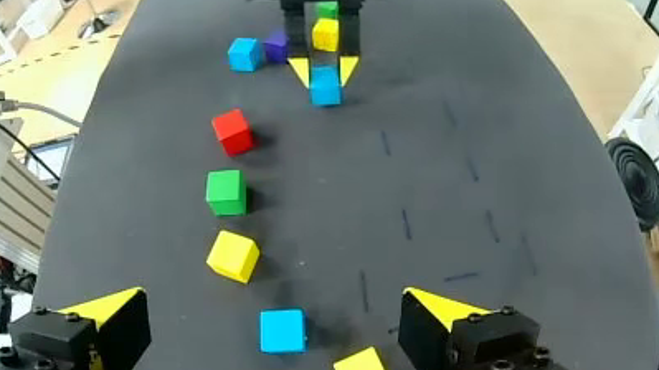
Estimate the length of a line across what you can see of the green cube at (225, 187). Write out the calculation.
Physical size ≈ 4.0 cm
Opposite edges: (225, 170), (225, 215)
Apparent size = 215 − 170 = 45 px
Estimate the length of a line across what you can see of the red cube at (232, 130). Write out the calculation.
Physical size ≈ 4.2 cm
Opposite edges: (227, 113), (240, 152)
Apparent size = √((240 − 227)² + (152 − 113)²) = 41 px
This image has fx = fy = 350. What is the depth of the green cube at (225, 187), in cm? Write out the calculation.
Depth = focal length × physical size ÷ apparent size = 350 × 4.0 ÷ 45 = 31.1 cm
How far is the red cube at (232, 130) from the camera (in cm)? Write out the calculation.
Depth = focal length × physical size ÷ apparent size = 350 × 4.2 ÷ 41 = 35.9 cm
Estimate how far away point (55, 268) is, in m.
0.307
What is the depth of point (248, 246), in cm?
26.8
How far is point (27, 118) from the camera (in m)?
1.606
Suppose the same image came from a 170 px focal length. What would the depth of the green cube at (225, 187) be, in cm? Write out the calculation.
Depth = focal length × physical size ÷ apparent size = 170 × 4.0 ÷ 45 = 15.1 cm
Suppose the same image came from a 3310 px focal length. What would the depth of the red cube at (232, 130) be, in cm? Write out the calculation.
Depth = focal length × physical size ÷ apparent size = 3310 × 4.2 ÷ 41 = 339.1 cm
